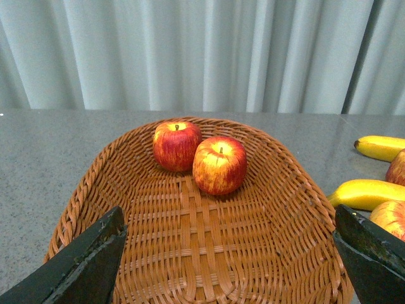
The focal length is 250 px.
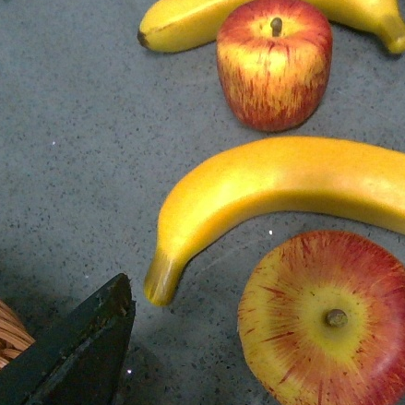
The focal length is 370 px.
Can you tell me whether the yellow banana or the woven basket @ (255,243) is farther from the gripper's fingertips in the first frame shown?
the yellow banana
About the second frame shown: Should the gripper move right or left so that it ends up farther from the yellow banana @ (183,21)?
right
